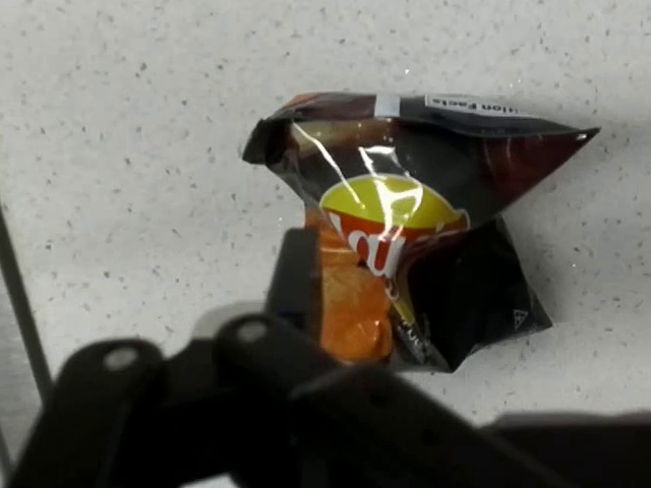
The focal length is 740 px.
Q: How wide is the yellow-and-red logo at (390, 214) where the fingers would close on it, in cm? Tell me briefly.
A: The breadth of the yellow-and-red logo at (390, 214) is about 3.4cm.
